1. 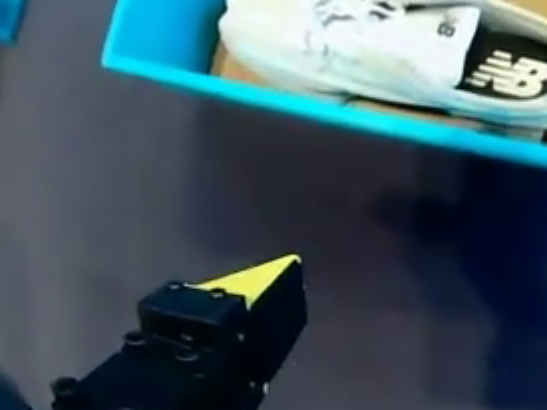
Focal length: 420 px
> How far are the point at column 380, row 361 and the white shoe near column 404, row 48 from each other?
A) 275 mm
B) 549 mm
A
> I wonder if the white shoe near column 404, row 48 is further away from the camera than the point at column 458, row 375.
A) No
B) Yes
A
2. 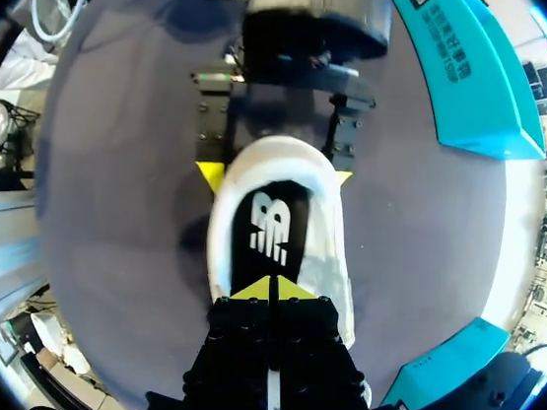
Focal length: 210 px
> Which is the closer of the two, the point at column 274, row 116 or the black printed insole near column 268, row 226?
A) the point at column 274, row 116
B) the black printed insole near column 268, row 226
B
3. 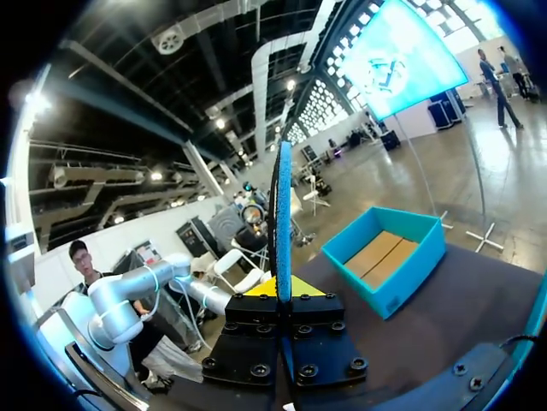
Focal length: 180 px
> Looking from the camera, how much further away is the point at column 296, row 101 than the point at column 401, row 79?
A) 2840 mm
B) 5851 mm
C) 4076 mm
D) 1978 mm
B
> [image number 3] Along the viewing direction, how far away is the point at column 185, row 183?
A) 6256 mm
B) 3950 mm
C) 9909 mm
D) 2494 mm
A
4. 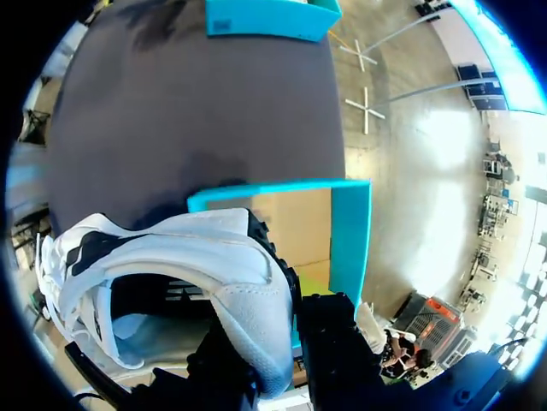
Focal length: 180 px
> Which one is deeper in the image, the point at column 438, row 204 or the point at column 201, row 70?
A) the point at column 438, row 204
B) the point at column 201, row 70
A
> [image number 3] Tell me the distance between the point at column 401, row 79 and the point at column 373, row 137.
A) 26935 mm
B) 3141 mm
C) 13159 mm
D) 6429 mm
D
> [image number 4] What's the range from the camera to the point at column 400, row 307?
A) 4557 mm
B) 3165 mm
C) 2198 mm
C
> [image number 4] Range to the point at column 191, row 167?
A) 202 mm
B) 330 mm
B
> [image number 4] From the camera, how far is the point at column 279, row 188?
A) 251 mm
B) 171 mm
A
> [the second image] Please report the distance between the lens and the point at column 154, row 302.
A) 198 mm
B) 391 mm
A
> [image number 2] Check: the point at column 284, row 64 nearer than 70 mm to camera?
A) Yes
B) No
B
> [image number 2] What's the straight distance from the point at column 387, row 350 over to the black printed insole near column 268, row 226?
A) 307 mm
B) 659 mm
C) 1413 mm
A
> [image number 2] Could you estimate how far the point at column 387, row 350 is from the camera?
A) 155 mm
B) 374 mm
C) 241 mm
C
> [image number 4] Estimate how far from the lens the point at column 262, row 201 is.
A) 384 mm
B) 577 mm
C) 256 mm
A
